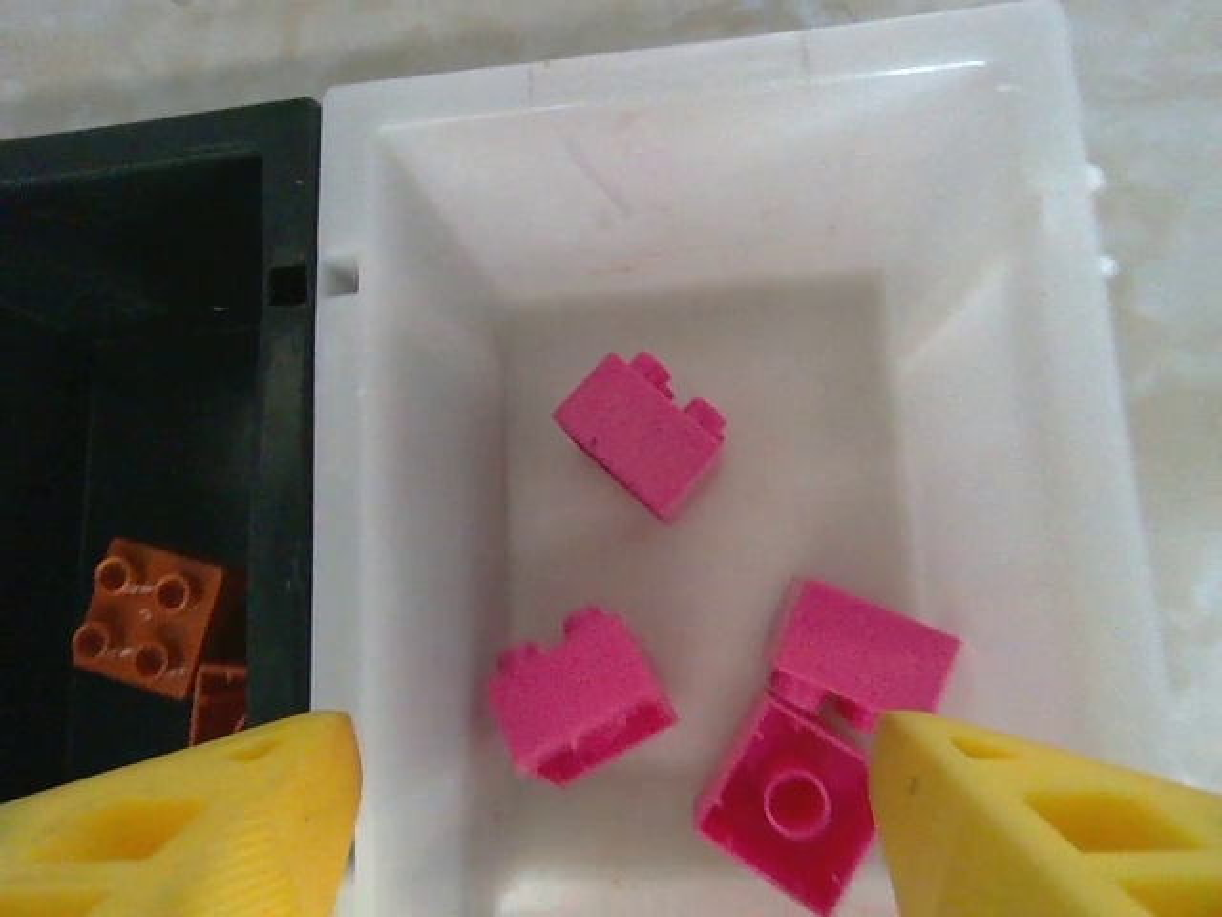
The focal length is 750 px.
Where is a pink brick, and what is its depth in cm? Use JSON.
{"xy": [783, 807], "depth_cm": 15.2}
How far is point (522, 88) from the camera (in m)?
0.123
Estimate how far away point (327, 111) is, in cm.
12.7
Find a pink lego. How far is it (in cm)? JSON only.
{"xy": [621, 419], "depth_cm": 16.0}
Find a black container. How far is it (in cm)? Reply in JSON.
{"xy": [159, 237], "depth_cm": 15.5}
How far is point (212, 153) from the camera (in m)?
0.130
